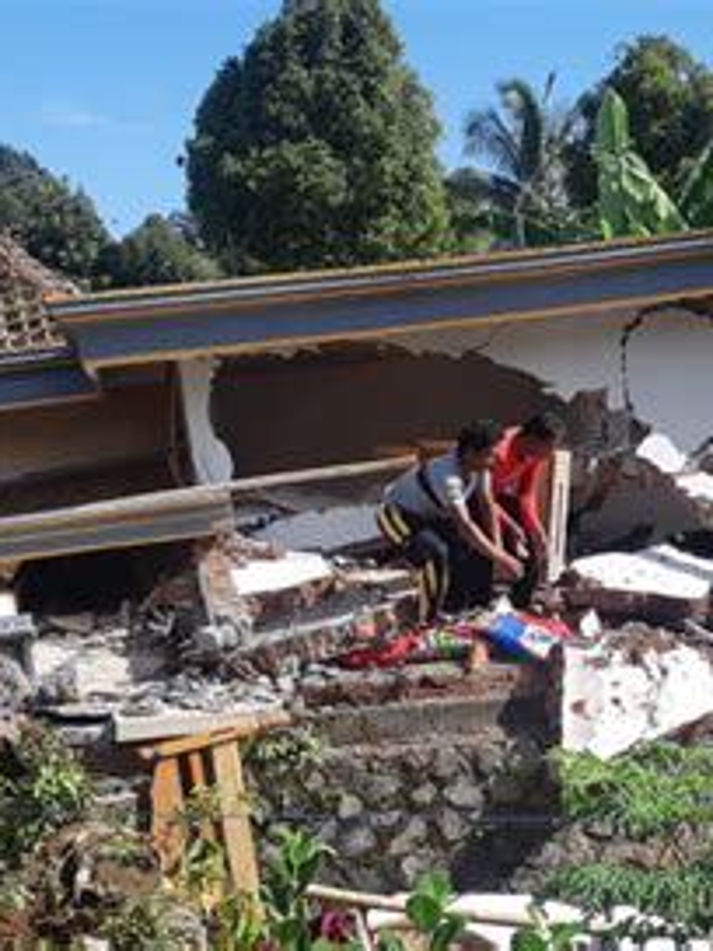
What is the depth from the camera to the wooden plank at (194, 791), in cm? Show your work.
Edge pixels: (194, 751), (199, 825)
True size across the line of sight ≈ 31.1 cm
Size in the image = sqrt((199 - 194)^2 + (825 - 751)^2) = 74 px
Focal length ≈ 1640 px
Distance = focal length * true size / size in the image = 1640 * 31.1 / 74 = 689.2 cm
